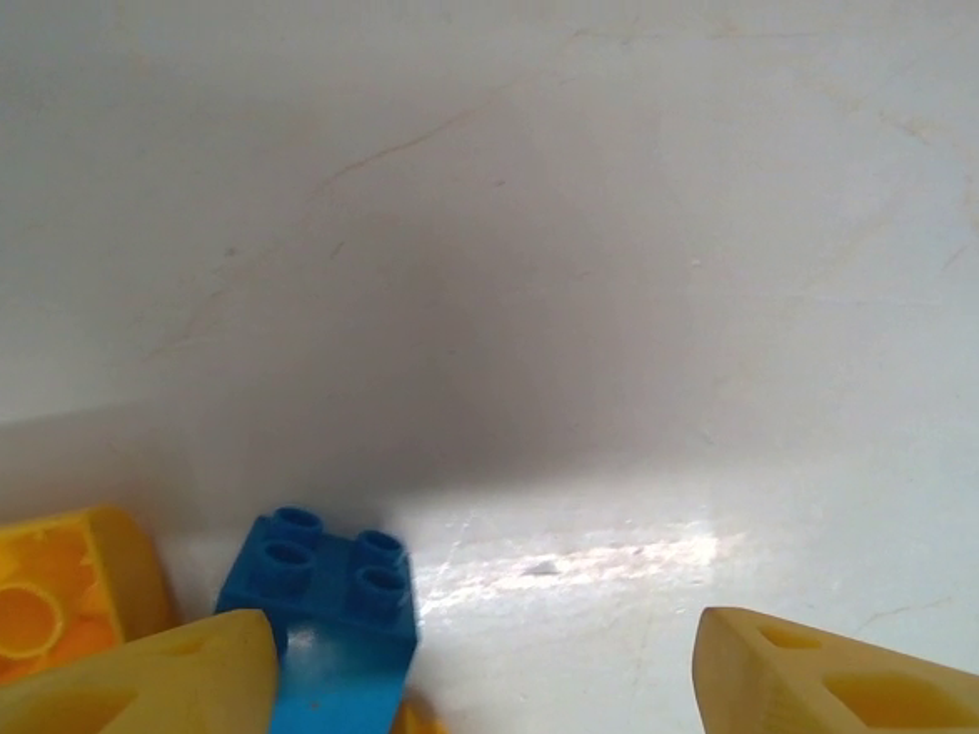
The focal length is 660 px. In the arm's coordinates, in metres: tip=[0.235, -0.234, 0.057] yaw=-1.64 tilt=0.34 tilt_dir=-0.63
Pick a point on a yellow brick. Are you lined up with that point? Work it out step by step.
Yellow brick: at (39, 584)
Spot straight below the gripper: (445, 537)
Error right in the image ≈ -0.067 m
Error up in the image ≈ 0.004 m
Image right, in the arm's axes = (cos(yaw), sin(yaw)) = (cos(-1.64), sin(-1.64)) = (-0.069, -0.998)
Image up, in the arm's axes = (-sin(yaw), cos(yaw)) = (0.998, -0.069)
Move = error right × image right + error up × image up = -0.067 × (-0.069, -0.998) + 0.004 × (0.998, -0.069) = (0.009, 0.067) m
New position = tip + move = (0.235, -0.234) + (0.009, 0.067) = (0.244, -0.167) m
Distance to move = √(0.009² + 0.067²) = 0.068 m
Lined up (within 0.02 m)? 0.068 ≥ 0.02, so no
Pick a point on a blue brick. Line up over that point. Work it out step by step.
Blue brick: at (322, 584)
Spot straight below the gripper: (445, 537)
Error right in the image ≈ -0.023 m
Error up in the image ≈ 0.002 m
Image right, in the arm's axes = (cos(yaw), sin(yaw)) = (cos(-1.64), sin(-1.64)) = (-0.069, -0.998)
Image up, in the arm's axes = (-sin(yaw), cos(yaw)) = (0.998, -0.069)
Move = error right × image right + error up × image up = -0.023 × (-0.069, -0.998) + 0.002 × (0.998, -0.069) = (0.004, 0.023) m
New position = tip + move = (0.235, -0.234) + (0.004, 0.023) = (0.239, -0.211) m
Distance to move = √(0.004² + 0.023²) = 0.023 m
Already lined up (within 0.02 m)? 0.023 ≥ 0.02, so no
